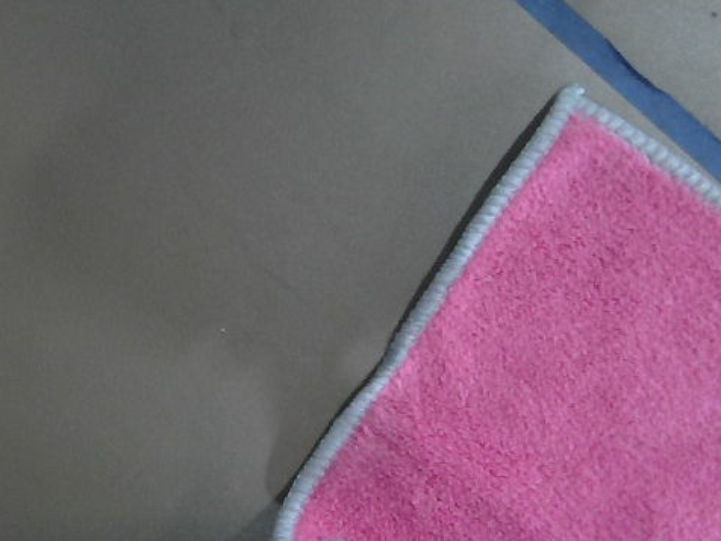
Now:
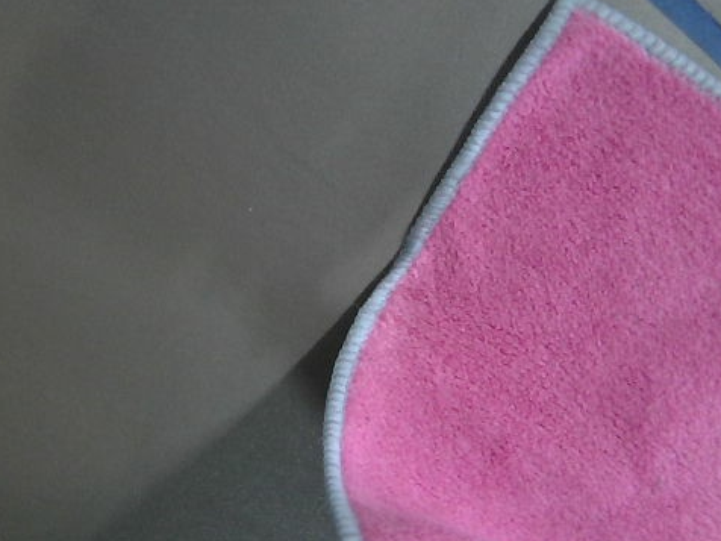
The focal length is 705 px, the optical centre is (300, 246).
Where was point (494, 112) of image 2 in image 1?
[487, 216]
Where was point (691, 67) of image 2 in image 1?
[695, 176]
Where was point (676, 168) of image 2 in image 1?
[679, 282]
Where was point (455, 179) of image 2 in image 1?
[444, 284]
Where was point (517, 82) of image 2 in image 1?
[512, 185]
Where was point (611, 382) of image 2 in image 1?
[610, 511]
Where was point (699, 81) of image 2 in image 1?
[703, 191]
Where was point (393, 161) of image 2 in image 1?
[379, 263]
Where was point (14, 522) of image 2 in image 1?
out of view
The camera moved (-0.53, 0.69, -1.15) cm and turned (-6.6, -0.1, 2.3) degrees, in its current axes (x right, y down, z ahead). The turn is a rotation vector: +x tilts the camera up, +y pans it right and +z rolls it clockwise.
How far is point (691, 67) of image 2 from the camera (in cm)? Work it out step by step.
In image 1: (695, 176)
Lens distortion: small
With the camera's turn undone = (695, 176) rotated by (6.6, 0.1, -2.3) degrees = (700, 76)
Shift in x = 700 - 691 = 9 px, too small to triangulate
Depth ≈ 22.9 cm
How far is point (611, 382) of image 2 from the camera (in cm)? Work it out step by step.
In image 1: (610, 511)
Lens distortion: small
With the camera's turn undone = (610, 511) rotated by (6.6, 0.1, -2.3) degrees = (609, 410)
Shift in y = 410 - 382 = 28 px
Pixels from centre = 410 - 246 = 164 px
Depth = (focal length × move down - pixels from centre × move ahead) / shift = (705 × 0.69 - 164 × (-1.15)) / 28 = (486.45 - (-188.6)) / 28 = 675.05 / 28 = 24.1 cm
